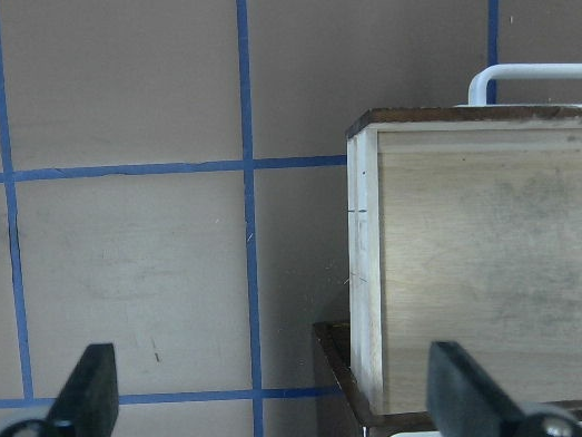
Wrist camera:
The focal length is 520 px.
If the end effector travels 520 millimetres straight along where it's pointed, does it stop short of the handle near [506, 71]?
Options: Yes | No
No
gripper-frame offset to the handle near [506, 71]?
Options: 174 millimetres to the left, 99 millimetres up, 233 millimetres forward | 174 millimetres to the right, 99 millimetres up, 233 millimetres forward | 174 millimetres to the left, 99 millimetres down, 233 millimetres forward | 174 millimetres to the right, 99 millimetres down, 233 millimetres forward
174 millimetres to the right, 99 millimetres up, 233 millimetres forward
